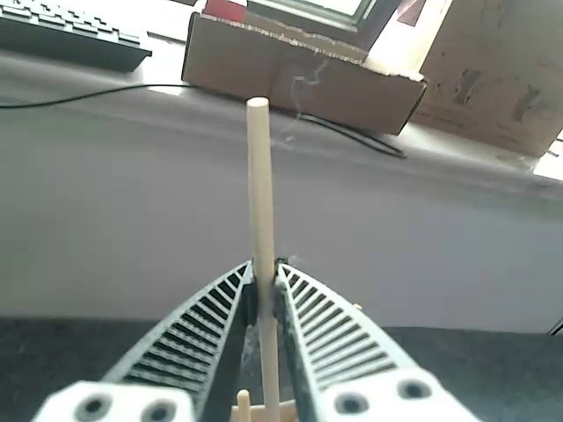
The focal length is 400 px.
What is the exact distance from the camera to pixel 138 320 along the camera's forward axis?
433 millimetres

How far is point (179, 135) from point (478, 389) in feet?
1.454

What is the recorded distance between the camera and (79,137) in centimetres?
31.3

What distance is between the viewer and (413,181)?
0.394m

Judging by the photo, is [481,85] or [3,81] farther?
[481,85]

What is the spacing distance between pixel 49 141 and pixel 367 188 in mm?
278

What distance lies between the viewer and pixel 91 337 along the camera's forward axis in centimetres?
40.1

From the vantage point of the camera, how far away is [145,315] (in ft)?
1.417

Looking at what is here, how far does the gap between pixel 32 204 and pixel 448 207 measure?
39.7 centimetres

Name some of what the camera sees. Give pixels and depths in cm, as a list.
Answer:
- wooden chopstick (257, 194): 12.0 cm

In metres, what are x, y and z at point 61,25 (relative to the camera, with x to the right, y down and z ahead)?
(-0.146, -0.122, 0.264)

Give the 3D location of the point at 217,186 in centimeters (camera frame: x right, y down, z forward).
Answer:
(-5.8, -2.2, 36.1)

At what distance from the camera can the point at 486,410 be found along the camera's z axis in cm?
45.0

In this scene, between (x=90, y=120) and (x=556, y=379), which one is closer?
(x=90, y=120)

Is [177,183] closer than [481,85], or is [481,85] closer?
[177,183]

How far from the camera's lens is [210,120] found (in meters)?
0.300

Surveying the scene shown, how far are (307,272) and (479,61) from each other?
0.278m

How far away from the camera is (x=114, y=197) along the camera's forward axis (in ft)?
1.142
